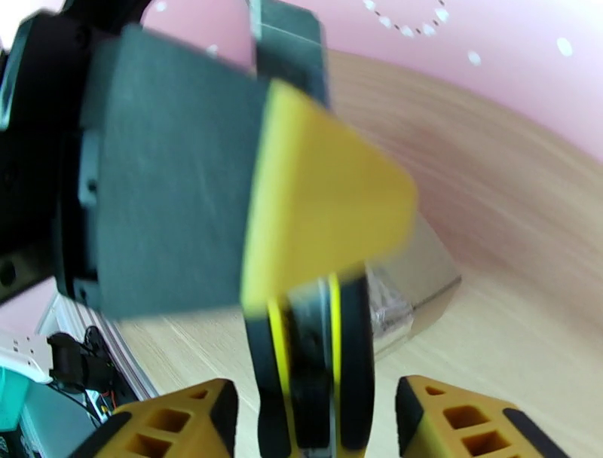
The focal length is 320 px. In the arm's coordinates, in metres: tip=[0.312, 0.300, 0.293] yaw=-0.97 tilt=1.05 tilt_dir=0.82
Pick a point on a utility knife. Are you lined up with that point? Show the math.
Utility knife: at (313, 338)
Going straight down, the gripper lands at: (318, 392)
Gap right in the image ≈ 0.006 m
Gap up in the image ≈ 0.014 m
Image right, in the arm's axes = (cos(yaw), sin(yaw)) = (cos(-0.97), sin(-0.97)) = (0.565, -0.825)
Image up, in the arm's axes = (-sin(yaw), cos(yaw)) = (0.825, 0.565)
Move = gap right · image right + gap up · image up = 0.006 · (0.565, -0.825) + 0.014 · (0.825, 0.565) = (0.015, 0.003) m
Goal = tip + move = (0.312, 0.300) + (0.015, 0.003) = (0.327, 0.303) m
Distance to move = √(0.015² + 0.003²) = 0.015 m
Lined up (within 0.02 m)? 0.015 < 0.02, so yes
